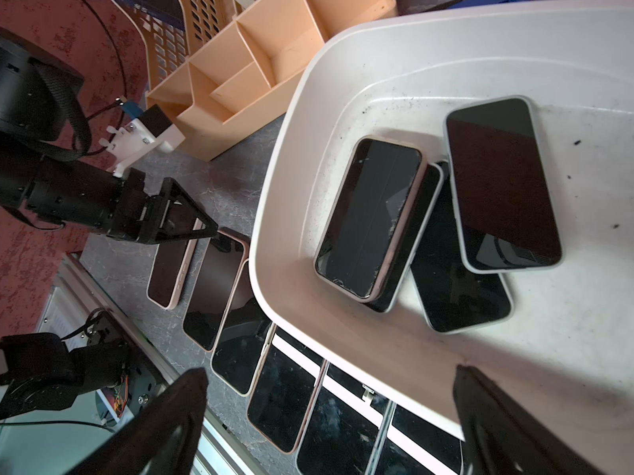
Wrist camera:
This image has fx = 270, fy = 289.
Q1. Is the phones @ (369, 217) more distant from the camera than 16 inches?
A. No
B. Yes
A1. A.

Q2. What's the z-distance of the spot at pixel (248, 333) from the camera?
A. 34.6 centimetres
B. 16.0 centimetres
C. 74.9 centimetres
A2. A.

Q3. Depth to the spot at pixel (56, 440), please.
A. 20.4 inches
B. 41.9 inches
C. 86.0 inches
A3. A.

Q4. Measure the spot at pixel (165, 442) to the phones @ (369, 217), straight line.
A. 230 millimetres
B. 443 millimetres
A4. A.

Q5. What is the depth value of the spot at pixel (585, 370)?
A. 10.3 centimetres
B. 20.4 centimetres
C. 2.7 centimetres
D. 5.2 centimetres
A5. B.

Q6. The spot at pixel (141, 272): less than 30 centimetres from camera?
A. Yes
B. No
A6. B.

